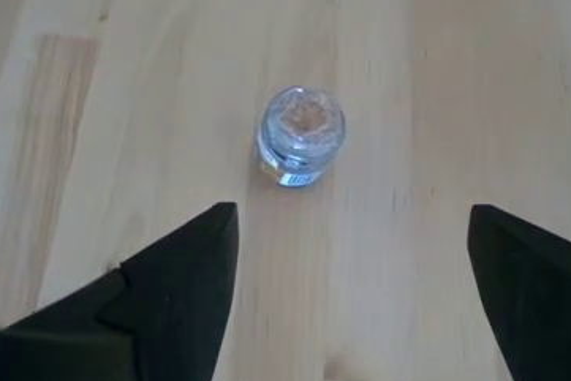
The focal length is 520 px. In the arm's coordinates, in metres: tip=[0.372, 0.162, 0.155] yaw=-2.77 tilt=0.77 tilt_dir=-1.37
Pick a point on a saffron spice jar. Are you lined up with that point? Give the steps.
Saffron spice jar: at (301, 135)
Where the gripper would land if lowered straight down: (276, 300)
Gap right in the image ~ 0.003 m
Gap up in the image ~ 0.069 m
Image right, in the arm's axes = (cos(yaw), sin(yaw)) = (cos(-2.77), sin(-2.77)) = (-0.932, -0.363)
Image up, in the arm's axes = (-sin(yaw), cos(yaw)) = (0.363, -0.932)
Move = gap right * image right + gap up * image up = 0.003 * (-0.932, -0.363) + 0.069 * (0.363, -0.932) = (0.022, -0.065) m
Goal = tip + move = (0.372, 0.162) + (0.022, -0.065) = (0.394, 0.097) m
Distance to move = sqrt(0.022**2 + (-0.065)**2) = 0.069 m
Lined up (within 0.02 m)? 0.069 >= 0.02, so no
